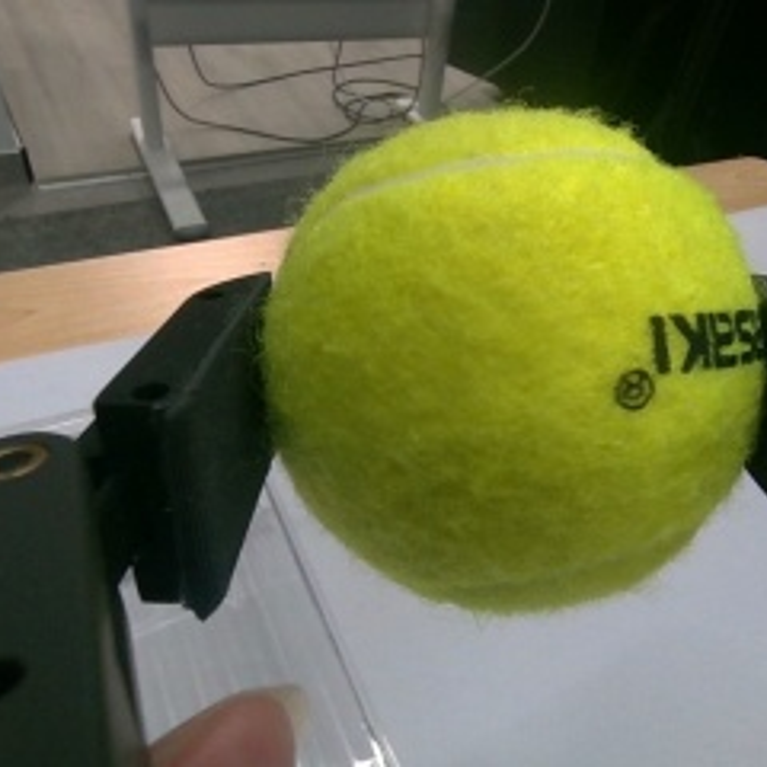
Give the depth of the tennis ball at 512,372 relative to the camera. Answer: about 8 cm
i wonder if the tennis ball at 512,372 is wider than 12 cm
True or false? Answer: false
